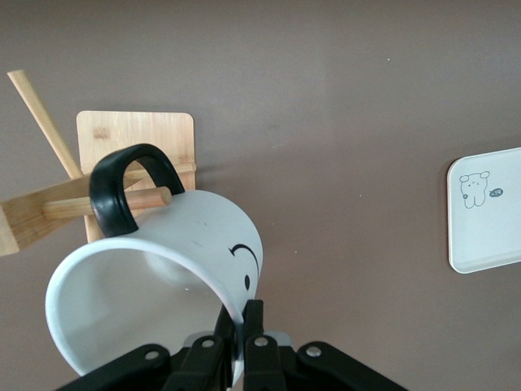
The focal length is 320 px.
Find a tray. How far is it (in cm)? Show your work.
Position in the image: (483, 183)
Opposite edges: (484, 154), (484, 269)
Size in the image = 269 - 154 = 115 px
Real size ~ 21.8 cm
Distance from the camera = focal length * real size / size in the image = 320 * 21.8 / 115 = 60.7 cm
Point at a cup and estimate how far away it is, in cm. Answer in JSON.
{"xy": [155, 283], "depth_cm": 21.3}
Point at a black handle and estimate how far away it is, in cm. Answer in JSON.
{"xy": [109, 204], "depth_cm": 13.3}
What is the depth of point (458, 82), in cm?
52.0
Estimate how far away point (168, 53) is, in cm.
44.7
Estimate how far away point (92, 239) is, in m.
0.226
